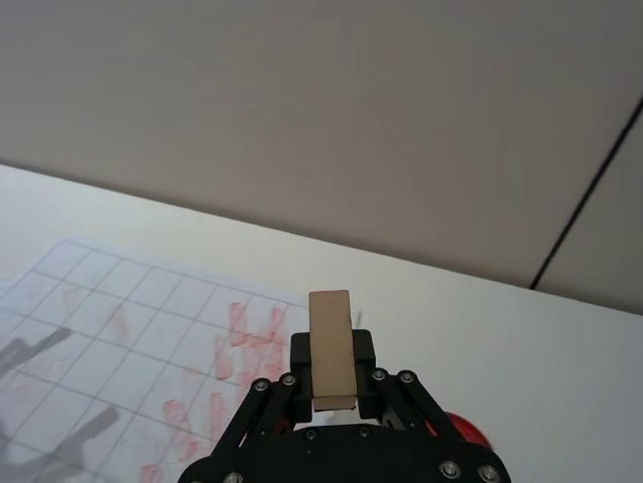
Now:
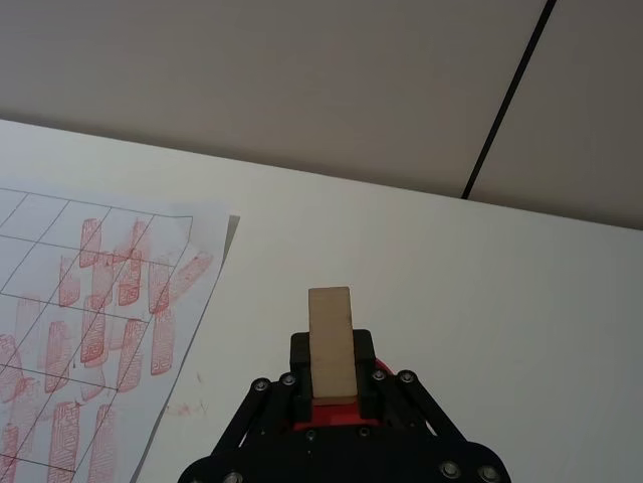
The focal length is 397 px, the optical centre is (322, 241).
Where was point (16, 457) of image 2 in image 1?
out of view
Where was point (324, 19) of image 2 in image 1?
[426, 154]
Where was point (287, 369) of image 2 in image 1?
hidden
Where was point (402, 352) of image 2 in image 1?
[485, 426]
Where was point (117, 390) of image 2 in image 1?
hidden
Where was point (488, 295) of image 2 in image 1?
[557, 381]
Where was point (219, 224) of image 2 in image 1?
hidden
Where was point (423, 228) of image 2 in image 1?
[496, 318]
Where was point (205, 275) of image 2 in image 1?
hidden
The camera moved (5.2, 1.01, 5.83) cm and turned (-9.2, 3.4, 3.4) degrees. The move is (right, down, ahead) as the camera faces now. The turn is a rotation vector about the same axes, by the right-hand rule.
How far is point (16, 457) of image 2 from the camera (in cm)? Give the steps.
Match in image 1: out of view, so can't triangulate
Depth by eye ≈ 19.8 cm
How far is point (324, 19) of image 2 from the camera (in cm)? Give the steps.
Match in image 1: (426, 154)
Lens distortion: small
Without the rotation = (426, 154) rotated by (9.2, -3.4, -3.4) degrees = (398, 80)
Parallax in x = 398 − 324 = 74 px
Pixels from centre = 398 − 322 = 76 px
Depth = (focal length × move right − pixels from centre × move ahead) ÷ parallax = (397 × 5.2 − 76 × 5.83) ÷ 74 = (2064.4 − 443.08) ÷ 74 = 1621.32 ÷ 74 = 21.9 cm
